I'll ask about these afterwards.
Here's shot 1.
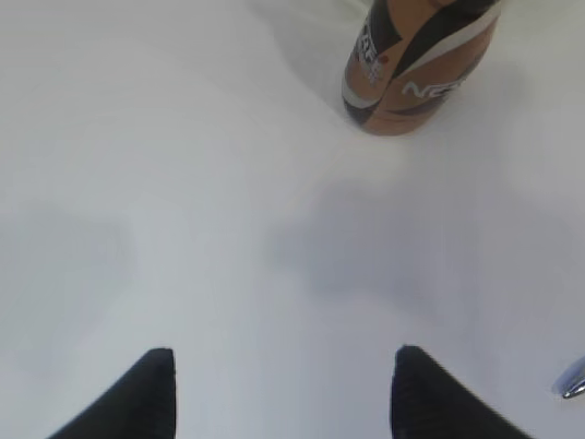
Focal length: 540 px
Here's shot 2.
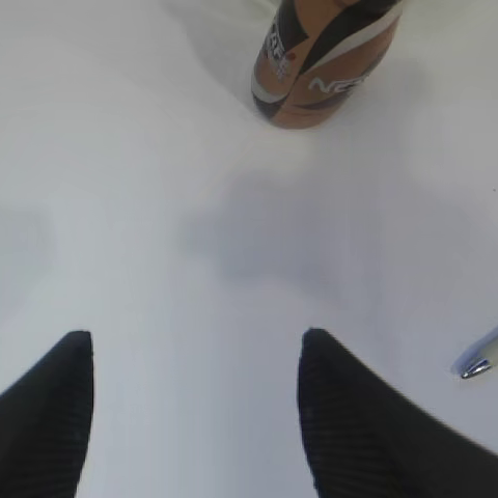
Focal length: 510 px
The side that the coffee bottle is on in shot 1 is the right.
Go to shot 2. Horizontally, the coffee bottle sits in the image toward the right.
